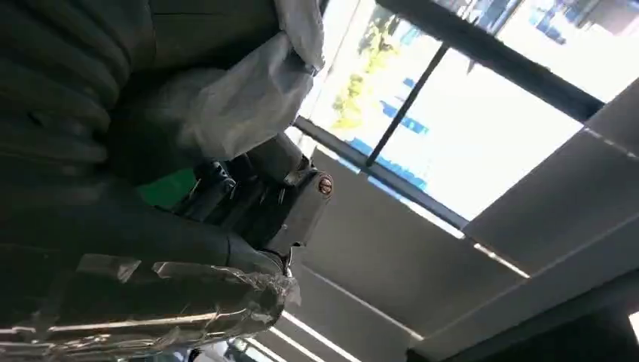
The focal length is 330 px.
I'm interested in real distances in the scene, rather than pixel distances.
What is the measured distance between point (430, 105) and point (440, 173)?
603mm

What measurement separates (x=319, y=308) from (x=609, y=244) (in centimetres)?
248.5

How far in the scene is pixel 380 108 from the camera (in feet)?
8.849

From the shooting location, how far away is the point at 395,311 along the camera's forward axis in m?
3.519

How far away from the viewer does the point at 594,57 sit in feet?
6.897

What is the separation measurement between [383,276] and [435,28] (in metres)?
2.295

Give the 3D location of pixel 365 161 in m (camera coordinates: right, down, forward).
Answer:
(0.404, -0.195, 2.957)

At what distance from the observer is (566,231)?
2.445 meters

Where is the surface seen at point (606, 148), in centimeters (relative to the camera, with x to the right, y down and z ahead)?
(185.6, -22.3, 209.1)

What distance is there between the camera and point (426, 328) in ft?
11.424

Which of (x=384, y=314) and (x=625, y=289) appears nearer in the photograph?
(x=625, y=289)

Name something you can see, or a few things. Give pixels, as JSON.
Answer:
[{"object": "parcel", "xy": [233, 105]}]

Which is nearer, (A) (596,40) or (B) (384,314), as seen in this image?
(A) (596,40)

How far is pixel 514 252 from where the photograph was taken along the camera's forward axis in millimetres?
2705

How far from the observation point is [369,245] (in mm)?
3178

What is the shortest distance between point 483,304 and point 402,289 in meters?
0.750

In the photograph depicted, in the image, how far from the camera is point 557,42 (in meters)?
2.151
